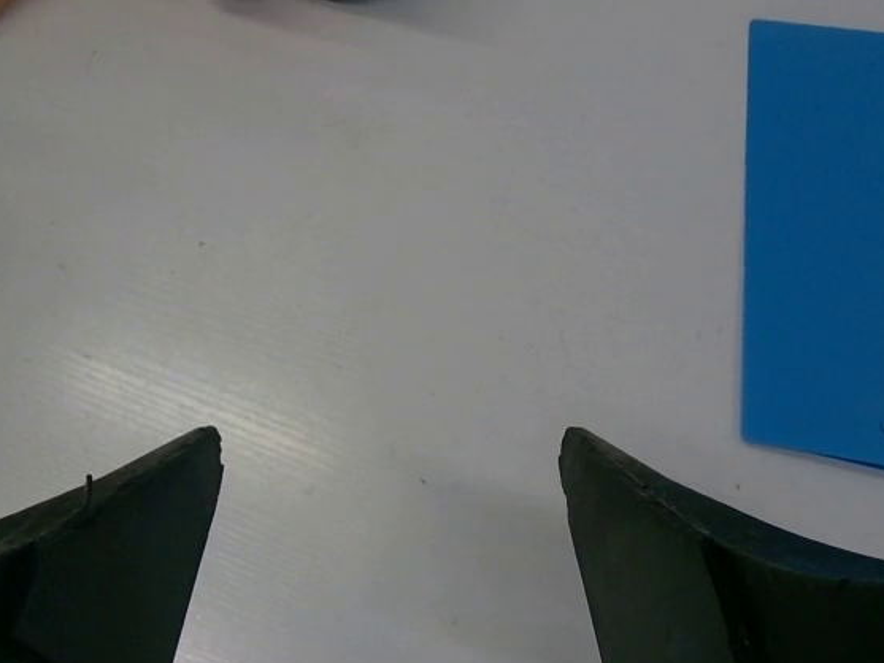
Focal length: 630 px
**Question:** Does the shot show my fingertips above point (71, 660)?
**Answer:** yes

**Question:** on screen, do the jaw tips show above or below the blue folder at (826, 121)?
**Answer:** below

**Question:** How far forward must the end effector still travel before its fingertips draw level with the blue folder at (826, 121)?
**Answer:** 30.2 centimetres

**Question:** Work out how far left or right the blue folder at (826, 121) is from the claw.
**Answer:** right 27.6 centimetres

